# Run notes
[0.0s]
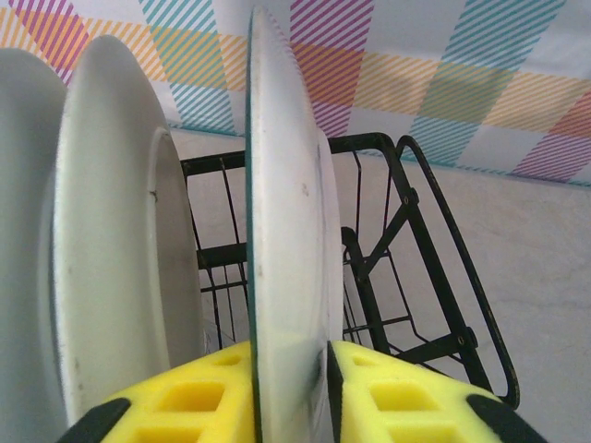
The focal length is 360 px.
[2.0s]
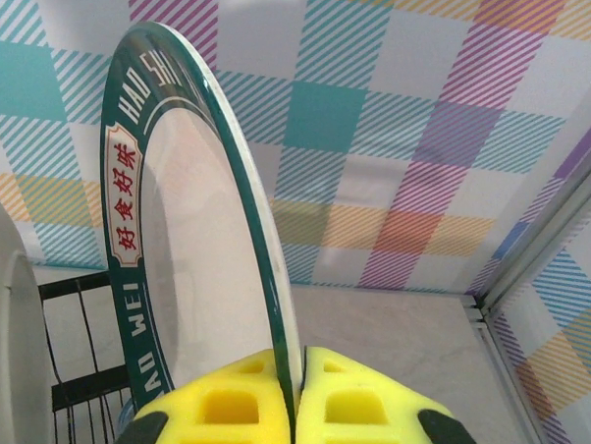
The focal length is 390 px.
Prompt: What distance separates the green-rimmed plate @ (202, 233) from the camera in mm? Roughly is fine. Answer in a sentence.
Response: I'd estimate 168 mm.

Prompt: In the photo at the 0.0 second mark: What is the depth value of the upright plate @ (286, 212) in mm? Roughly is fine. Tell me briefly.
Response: Close to 75 mm.

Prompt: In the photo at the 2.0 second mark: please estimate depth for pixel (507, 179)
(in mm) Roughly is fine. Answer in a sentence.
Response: It's 557 mm away.

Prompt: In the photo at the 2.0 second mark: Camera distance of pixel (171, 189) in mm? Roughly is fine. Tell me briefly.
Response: 183 mm or so.

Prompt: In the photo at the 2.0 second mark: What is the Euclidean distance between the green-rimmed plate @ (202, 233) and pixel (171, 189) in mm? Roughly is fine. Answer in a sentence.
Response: It's about 32 mm.

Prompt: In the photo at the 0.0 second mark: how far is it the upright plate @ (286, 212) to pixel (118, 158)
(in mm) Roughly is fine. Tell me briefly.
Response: ~49 mm

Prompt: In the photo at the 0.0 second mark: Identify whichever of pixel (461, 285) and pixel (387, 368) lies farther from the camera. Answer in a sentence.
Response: Pixel (461, 285) is the farther one.

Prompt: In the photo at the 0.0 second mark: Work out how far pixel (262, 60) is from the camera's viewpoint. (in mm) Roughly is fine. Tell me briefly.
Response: Approximately 82 mm.

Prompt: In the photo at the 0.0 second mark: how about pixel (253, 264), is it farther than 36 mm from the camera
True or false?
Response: true

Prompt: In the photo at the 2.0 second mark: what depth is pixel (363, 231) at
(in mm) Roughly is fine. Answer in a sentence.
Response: It's 611 mm away.

